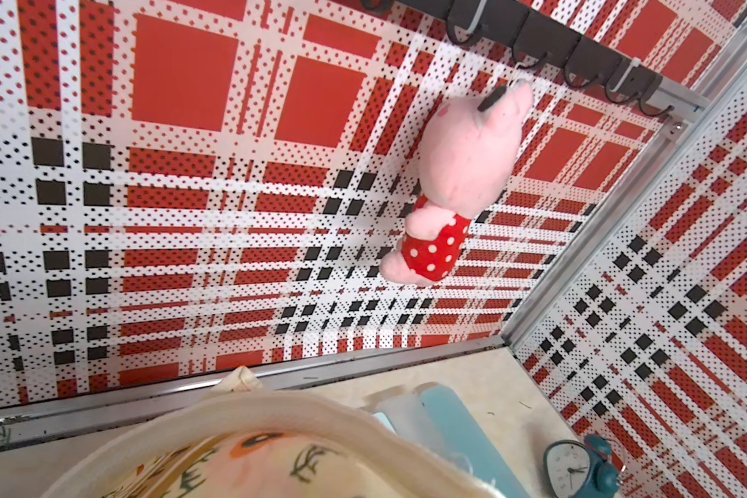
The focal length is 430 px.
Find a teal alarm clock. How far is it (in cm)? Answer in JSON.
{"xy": [583, 476], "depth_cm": 58.5}
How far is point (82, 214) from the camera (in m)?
0.359
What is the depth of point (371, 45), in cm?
36.1
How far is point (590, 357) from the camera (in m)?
0.784
